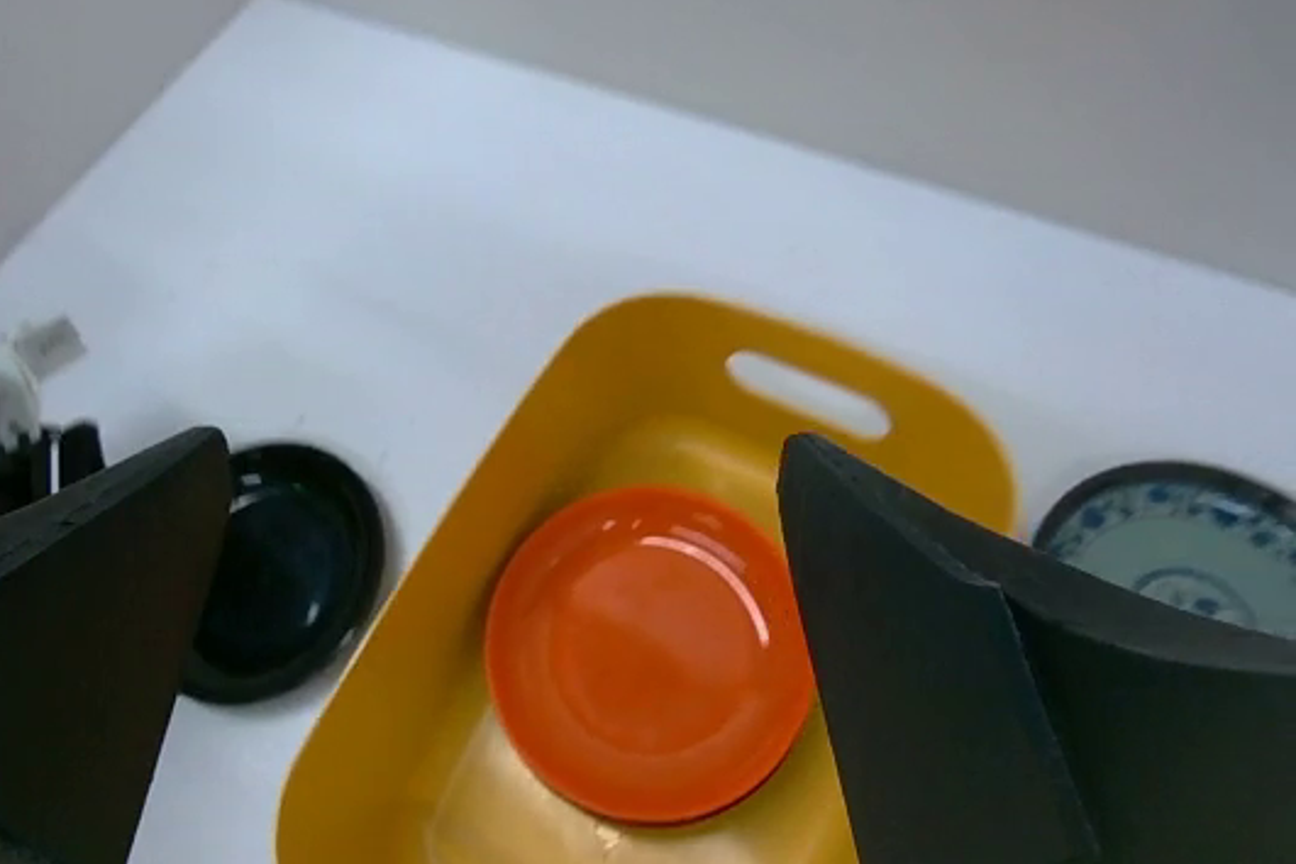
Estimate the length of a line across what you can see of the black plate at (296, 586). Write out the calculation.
Actual size ≈ 13.7 cm
Opposite edges: (267, 696), (320, 450)
Size in the image = √((320 − 267)² + (696 − 450)²) = 252 px
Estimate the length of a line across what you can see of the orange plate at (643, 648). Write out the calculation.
Actual size ≈ 15.2 cm
Opposite edges: (608, 491), (683, 822)
Size in the image = √((683 − 608)² + (822 − 491)²) = 339 px
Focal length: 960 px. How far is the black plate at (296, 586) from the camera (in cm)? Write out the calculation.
Depth = focal length × actual size / size in the image = 960 × 13.7 / 252 = 52.2 cm
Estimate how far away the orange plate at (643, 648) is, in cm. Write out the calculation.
Depth = focal length × actual size / size in the image = 960 × 15.2 / 339 = 43.0 cm
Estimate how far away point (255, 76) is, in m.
0.78
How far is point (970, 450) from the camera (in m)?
0.40
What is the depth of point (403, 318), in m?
0.62
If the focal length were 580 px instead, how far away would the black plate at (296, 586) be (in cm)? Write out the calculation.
Depth = focal length × actual size / size in the image = 580 × 13.7 / 252 = 31.5 cm
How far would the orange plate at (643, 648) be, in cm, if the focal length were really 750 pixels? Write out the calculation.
Depth = focal length × actual size / size in the image = 750 × 15.2 / 339 = 33.6 cm
